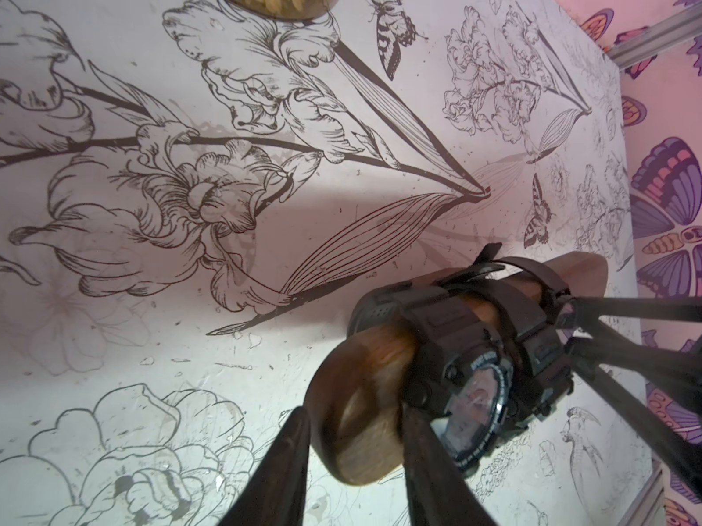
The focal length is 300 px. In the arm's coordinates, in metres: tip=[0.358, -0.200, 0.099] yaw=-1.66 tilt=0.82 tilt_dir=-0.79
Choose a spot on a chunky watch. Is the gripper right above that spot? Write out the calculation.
Chunky watch: pixel (476, 410)
Going straight down, the gripper lands at: (358, 424)
Gap right in the image ≈ 0.047 m
Gap up in the image ≈ -0.003 m
Image right, in the arm's axes = (cos(yaw), sin(yaw)) = (cos(-1.66), sin(-1.66)) = (-0.089, -0.996)
Image up, in the arm's axes = (-sin(yaw), cos(yaw)) = (0.996, -0.089)
Move = gap right · image right + gap up · image up = 0.047 · (-0.089, -0.996) + (-0.003) · (0.996, -0.089) = (-0.007, -0.047) m
Goal = tip + move = (0.358, -0.200) + (-0.007, -0.047) = (0.351, -0.247) m
Length of the move = √((-0.007)² + (-0.047)²) = 0.048 m
Lined up (within 0.02 m)? 0.048 ≥ 0.02, so no
